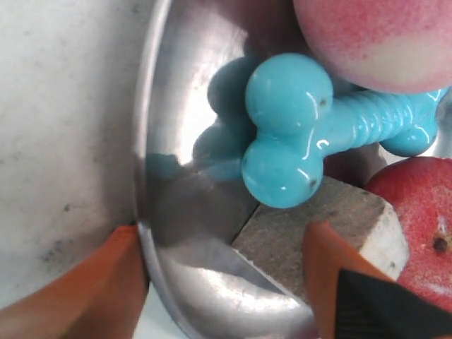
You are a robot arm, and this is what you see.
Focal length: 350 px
From the current fingertip position, the pink ball @ (x=385, y=45) is reached by moving 43 millimetres to the right, 66 millimetres up and 0 millimetres forward.
